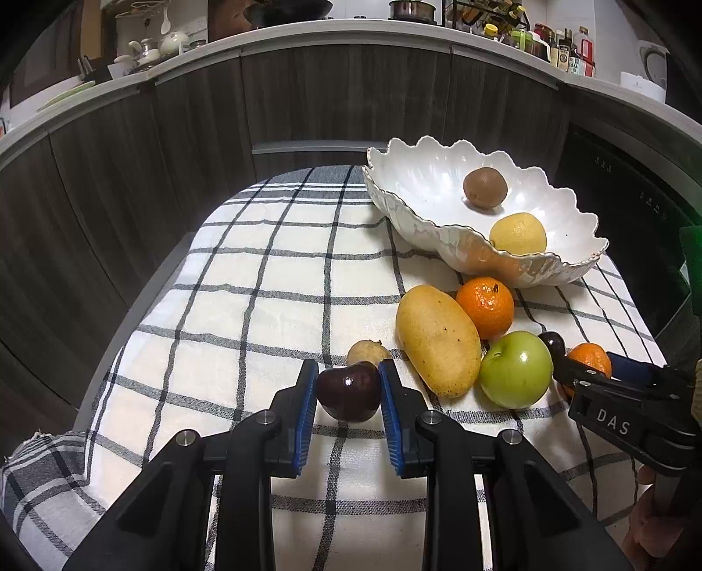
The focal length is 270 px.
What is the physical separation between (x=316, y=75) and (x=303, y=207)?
0.563 meters

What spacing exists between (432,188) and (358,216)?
0.122 metres

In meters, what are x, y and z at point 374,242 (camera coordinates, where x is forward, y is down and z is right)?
(0.267, -0.056, 0.026)

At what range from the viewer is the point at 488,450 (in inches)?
2.43

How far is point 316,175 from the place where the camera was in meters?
0.390

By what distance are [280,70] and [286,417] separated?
84.6 cm

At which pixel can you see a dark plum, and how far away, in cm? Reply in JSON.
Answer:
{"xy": [349, 391], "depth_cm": 10.0}

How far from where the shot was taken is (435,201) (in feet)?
1.042

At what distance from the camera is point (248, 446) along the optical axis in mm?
61

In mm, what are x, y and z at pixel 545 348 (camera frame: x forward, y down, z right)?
(131, 30, 121)

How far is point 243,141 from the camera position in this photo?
717mm

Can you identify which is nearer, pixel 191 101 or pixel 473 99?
pixel 473 99

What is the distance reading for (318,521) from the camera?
0.341 feet

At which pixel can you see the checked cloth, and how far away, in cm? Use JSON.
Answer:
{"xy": [263, 272], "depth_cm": 23.4}

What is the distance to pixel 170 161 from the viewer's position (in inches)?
29.61

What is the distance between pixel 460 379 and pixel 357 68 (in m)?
0.780

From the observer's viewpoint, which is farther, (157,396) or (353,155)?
(353,155)

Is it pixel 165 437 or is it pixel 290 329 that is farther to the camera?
pixel 290 329

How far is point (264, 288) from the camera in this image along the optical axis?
0.724 ft
